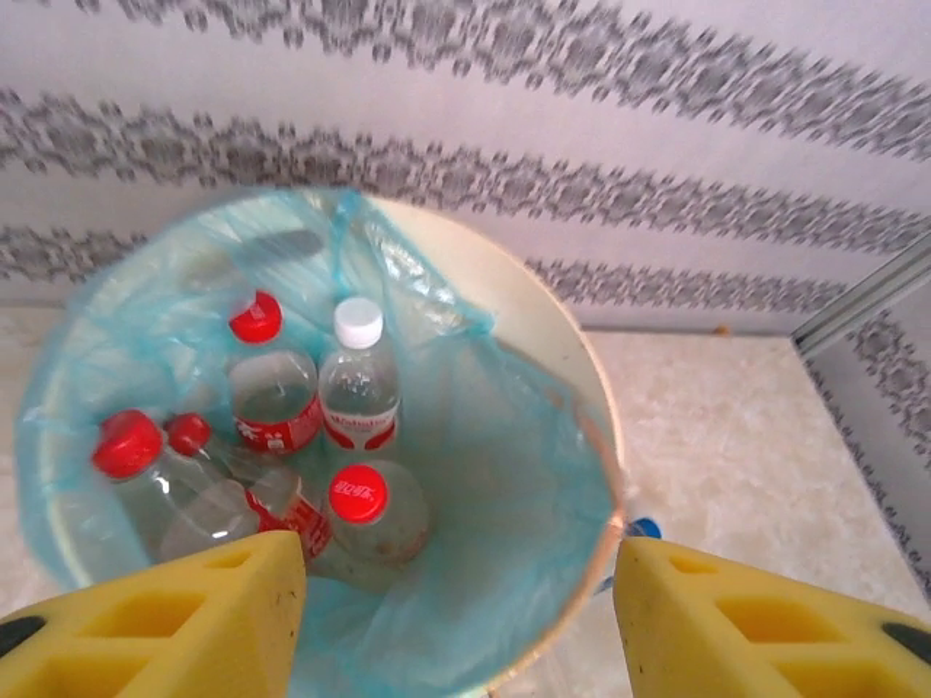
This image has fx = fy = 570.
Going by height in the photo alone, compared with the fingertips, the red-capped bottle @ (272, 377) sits higher.
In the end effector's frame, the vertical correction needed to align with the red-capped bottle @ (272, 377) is 10.8 cm down.
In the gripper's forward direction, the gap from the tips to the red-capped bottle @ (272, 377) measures 26.4 cm.
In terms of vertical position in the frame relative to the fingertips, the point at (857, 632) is further down.
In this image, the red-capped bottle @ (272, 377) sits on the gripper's left.
